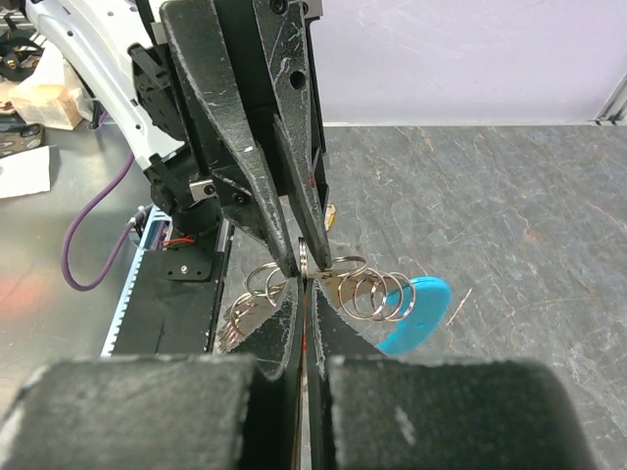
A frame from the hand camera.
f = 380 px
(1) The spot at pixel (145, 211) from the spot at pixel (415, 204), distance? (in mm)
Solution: approx. 425 mm
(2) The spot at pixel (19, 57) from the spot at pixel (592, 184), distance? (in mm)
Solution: approx. 1148 mm
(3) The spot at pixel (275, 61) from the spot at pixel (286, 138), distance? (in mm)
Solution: approx. 33 mm
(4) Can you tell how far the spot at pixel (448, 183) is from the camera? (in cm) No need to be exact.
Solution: approx. 63 cm
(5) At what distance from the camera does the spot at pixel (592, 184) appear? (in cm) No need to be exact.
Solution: approx. 62 cm
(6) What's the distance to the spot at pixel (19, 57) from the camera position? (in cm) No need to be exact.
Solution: approx. 82 cm
